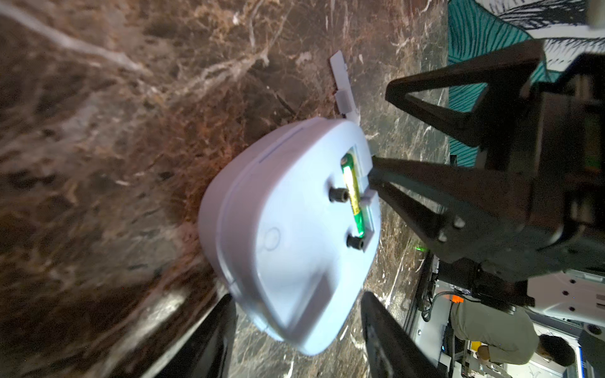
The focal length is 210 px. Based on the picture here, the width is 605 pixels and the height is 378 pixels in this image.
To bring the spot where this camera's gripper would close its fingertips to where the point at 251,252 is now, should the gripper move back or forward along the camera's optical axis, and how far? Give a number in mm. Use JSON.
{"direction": "back", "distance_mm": 28}

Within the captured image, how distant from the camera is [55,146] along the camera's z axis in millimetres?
60

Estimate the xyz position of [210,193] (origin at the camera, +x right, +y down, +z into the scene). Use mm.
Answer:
(-36, 4, 87)

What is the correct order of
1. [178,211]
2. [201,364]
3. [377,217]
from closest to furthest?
[201,364], [178,211], [377,217]

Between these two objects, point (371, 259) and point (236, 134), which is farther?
point (371, 259)

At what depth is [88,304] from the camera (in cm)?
6.8

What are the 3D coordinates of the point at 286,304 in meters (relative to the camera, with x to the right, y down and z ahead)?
(-0.004, 0.041, 0.077)

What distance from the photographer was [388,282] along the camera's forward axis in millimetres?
279

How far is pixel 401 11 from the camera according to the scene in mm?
233

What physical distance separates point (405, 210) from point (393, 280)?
8.60 inches

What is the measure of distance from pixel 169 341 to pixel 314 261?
0.219 ft

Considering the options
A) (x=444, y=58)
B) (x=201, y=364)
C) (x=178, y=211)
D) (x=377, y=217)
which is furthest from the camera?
(x=444, y=58)

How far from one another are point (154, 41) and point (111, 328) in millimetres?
95

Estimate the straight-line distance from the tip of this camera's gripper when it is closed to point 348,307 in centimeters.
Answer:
3.1

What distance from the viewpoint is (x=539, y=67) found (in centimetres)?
10.2

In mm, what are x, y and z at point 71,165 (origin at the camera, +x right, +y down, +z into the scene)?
(-67, -5, 63)

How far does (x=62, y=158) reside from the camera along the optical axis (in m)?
0.06

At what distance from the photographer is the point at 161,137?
0.08 metres

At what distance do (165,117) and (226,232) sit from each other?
0.05m

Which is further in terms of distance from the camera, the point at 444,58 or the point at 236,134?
the point at 444,58

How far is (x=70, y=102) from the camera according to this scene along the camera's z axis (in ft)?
0.20

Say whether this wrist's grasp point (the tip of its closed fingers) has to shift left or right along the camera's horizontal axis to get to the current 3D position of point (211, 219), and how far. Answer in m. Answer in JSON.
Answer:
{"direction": "left", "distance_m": 0.033}

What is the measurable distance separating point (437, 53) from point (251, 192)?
1.439 feet

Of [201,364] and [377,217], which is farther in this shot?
[377,217]

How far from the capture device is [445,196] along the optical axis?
8.1 centimetres

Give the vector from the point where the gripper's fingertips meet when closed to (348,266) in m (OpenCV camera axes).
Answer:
(0.026, -0.012, 0.011)

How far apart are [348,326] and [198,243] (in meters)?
0.18
